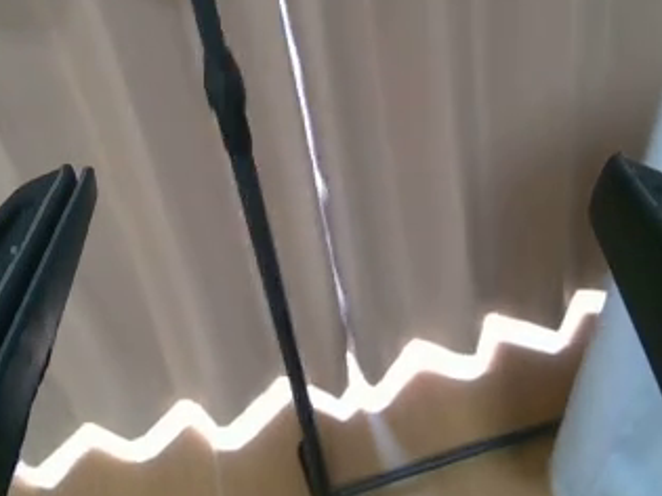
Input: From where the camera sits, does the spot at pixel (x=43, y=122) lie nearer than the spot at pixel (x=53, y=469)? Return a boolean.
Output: True
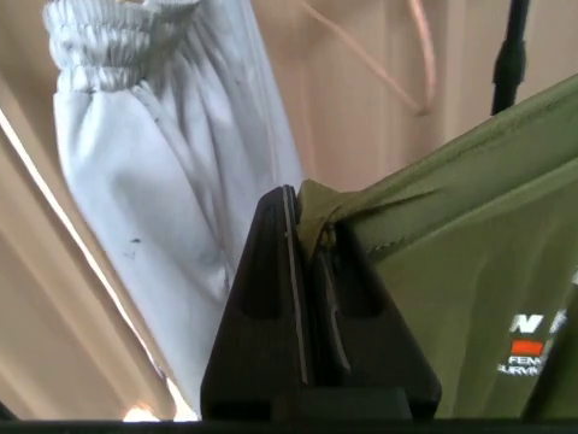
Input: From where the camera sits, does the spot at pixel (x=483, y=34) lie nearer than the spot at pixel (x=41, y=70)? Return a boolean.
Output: False
